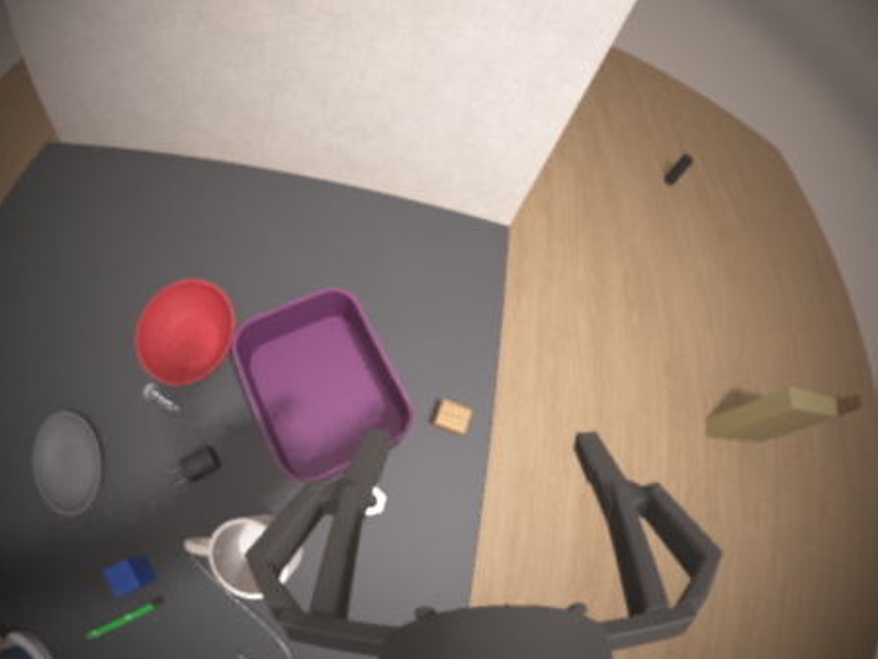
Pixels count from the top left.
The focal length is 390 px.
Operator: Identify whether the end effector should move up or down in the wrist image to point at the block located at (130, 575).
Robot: Needs to go down.
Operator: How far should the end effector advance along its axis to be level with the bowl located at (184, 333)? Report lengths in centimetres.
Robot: That'd be 19.0 centimeters.
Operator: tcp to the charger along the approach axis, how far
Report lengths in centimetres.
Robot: Estimated 9.3 centimeters.
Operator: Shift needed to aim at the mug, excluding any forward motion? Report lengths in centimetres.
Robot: Move 21.9 centimeters to the left and 17.8 centimeters down to align with the mug.
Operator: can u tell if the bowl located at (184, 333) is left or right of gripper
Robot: Easy: left.
